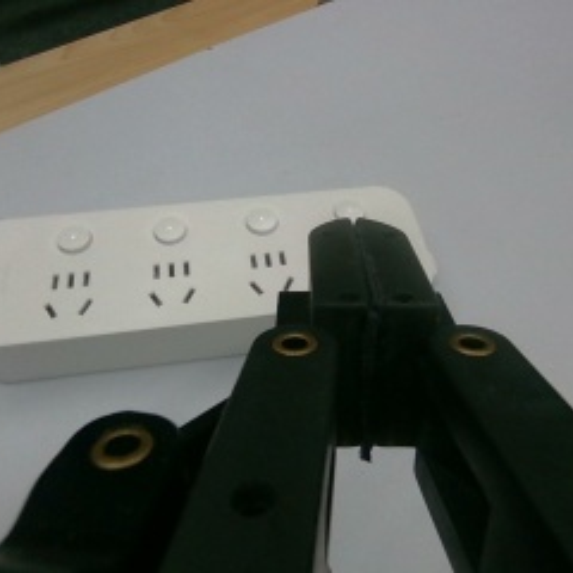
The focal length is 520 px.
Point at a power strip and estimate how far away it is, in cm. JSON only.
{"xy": [134, 287], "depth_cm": 22.1}
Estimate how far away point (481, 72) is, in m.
0.38
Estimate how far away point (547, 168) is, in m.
0.33
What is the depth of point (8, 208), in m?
0.28
